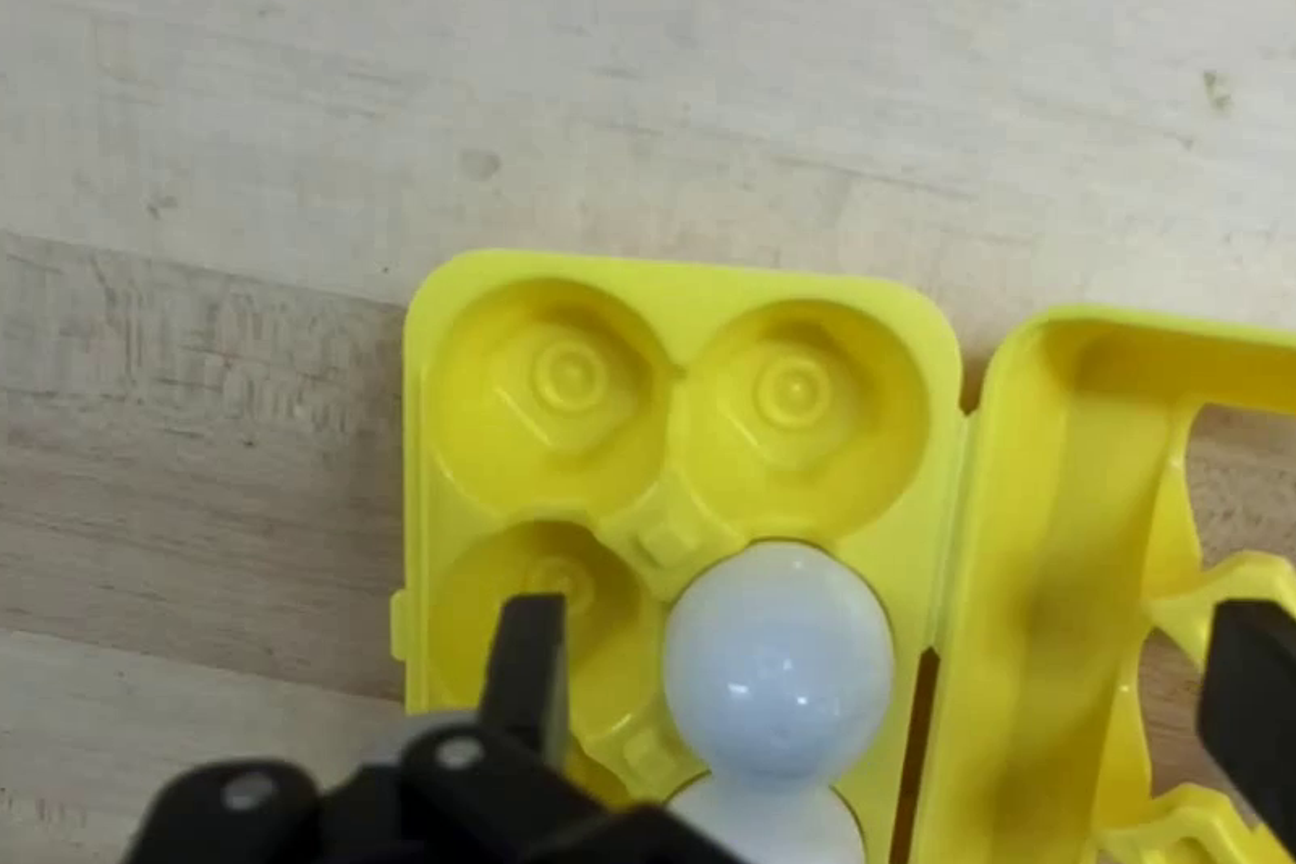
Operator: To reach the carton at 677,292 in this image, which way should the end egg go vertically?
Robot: Up.
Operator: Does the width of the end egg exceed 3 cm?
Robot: Yep.
